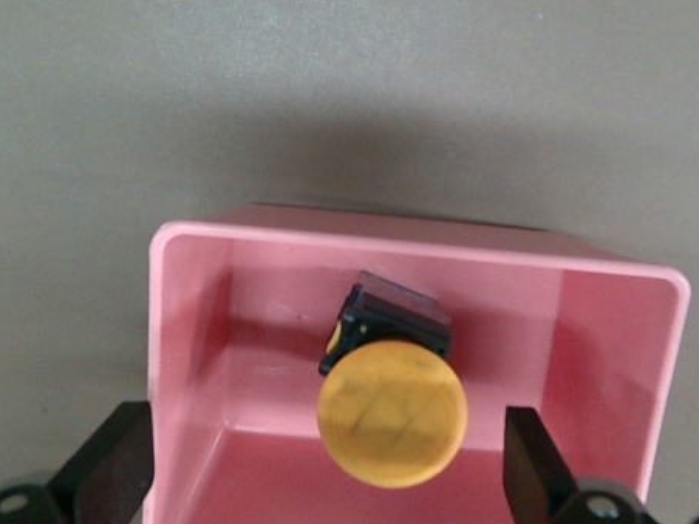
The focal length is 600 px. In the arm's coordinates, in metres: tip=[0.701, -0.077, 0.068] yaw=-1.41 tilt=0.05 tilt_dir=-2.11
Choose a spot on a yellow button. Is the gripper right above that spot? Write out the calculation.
Yellow button: pixel (392, 402)
Spot straight below the gripper: (334, 421)
Offset right in the image ≈ 0.015 m
Offset up in the image ≈ 0.012 m
Image right, in the arm's axes = (cos(yaw), sin(yaw)) = (cos(-1.41), sin(-1.41)) = (0.160, -0.987)
Image up, in the arm's axes = (-sin(yaw), cos(yaw)) = (0.987, 0.160)
Move = offset right × image right + offset up × image up = 0.015 × (0.160, -0.987) + 0.012 × (0.987, 0.160) = (0.014, -0.013) m
New position = tip + move = (0.701, -0.077) + (0.014, -0.013) = (0.715, -0.090) m
Length of the move = √(0.014² + (-0.013)²) = 0.019 m
Lined up (within 0.02 m)? 0.019 < 0.02, so yes
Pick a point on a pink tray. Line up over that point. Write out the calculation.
Pink tray: pixel (566, 328)
Spot straight below the gripper: (334, 421)
Offset right in the image ≈ 0.086 m
Offset up in the image ≈ 0.002 m
Image right, in the arm's axes = (cos(yaw), sin(yaw)) = (cos(-1.41), sin(-1.41)) = (0.160, -0.987)
Image up, in the arm's axes = (-sin(yaw), cos(yaw)) = (0.987, 0.160)
Move = offset right × image right + offset up × image up = 0.086 × (0.160, -0.987) + 0.002 × (0.987, 0.160) = (0.016, -0.085) m
New position = tip + move = (0.701, -0.077) + (0.016, -0.085) = (0.717, -0.162) m
Length of the move = √(0.016² + (-0.085)²) = 0.086 m
Lined up to begin with (within 0.02 m)? 0.086 ≥ 0.02, so no
